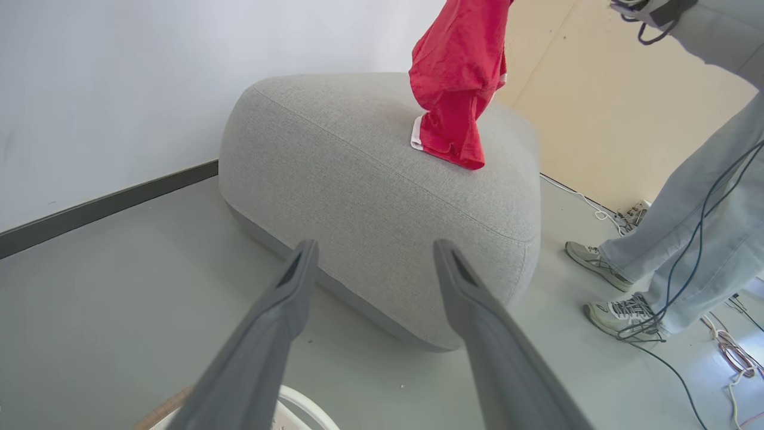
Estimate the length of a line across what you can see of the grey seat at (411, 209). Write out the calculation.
Real size ~ 51.6 cm
Opposite edges: (220, 146), (539, 252)
Apparent size = sqrt((539 - 220)**2 + (252 - 146)**2) = 336 px
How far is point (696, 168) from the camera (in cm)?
80.1
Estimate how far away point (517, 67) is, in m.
1.551
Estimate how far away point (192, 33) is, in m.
0.509
